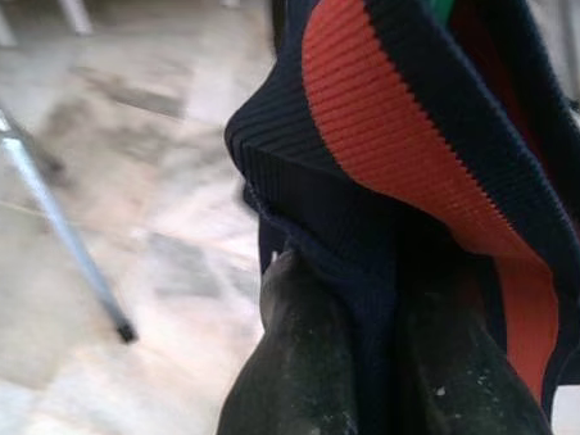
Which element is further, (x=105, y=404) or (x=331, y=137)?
(x=105, y=404)

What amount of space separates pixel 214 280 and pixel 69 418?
30.1 centimetres

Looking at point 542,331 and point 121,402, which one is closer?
point 542,331

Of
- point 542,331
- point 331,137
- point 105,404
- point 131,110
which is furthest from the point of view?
point 131,110

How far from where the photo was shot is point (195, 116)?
1.14m

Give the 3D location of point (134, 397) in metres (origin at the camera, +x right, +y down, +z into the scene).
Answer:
(-0.235, 0.272, 0.771)

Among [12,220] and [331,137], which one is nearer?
[331,137]

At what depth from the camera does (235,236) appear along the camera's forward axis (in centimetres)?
93.1

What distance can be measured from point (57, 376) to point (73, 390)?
1.51 inches

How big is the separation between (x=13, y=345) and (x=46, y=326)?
56 mm

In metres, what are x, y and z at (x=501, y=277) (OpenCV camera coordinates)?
(0.032, 0.009, 0.075)

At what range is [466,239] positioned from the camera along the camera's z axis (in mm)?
69

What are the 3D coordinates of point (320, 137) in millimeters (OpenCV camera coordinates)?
(4, -9, 62)

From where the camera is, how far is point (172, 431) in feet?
2.42

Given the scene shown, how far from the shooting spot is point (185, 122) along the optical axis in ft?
3.69

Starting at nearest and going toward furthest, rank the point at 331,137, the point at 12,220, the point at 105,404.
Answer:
1. the point at 331,137
2. the point at 105,404
3. the point at 12,220

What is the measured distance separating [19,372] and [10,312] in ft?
0.36

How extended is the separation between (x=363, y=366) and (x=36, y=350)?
2.915 feet

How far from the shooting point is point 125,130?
1117mm

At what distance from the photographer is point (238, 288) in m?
0.87

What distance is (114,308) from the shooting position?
2.636 ft

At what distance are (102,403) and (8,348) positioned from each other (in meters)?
0.19

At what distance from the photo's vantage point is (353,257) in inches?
2.69
